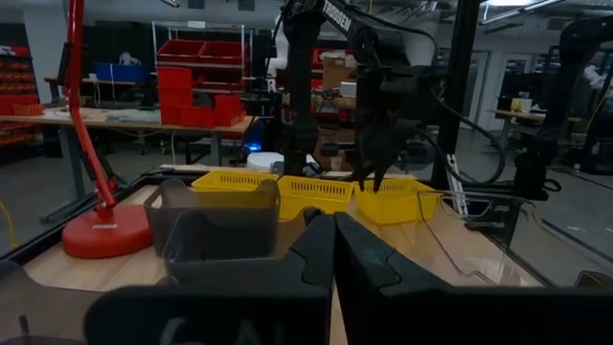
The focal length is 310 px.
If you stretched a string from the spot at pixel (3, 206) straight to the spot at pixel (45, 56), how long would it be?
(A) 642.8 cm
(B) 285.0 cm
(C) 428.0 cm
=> (B) 285.0 cm
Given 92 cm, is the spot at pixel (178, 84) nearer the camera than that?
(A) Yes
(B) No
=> (B) No
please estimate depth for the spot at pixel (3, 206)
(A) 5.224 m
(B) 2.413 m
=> (B) 2.413 m
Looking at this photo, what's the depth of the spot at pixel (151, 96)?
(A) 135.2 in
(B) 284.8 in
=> (A) 135.2 in
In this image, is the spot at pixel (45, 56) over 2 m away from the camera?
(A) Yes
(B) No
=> (A) Yes
